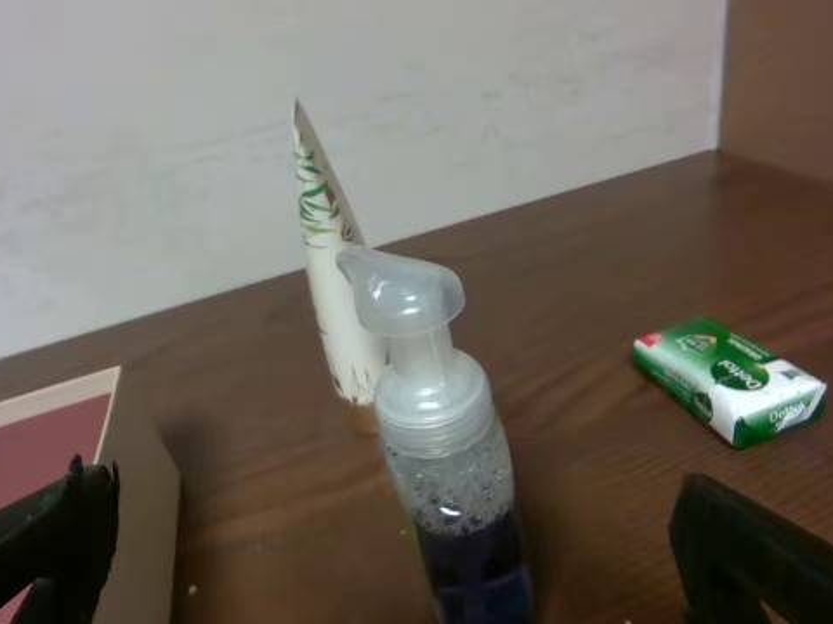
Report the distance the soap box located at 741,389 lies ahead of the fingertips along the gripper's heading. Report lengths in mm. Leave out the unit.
184
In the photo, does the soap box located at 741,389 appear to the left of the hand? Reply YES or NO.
NO
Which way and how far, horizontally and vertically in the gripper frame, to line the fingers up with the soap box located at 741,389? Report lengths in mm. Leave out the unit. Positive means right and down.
(186, 92)
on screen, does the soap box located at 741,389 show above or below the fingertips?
above
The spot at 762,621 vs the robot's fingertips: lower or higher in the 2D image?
lower
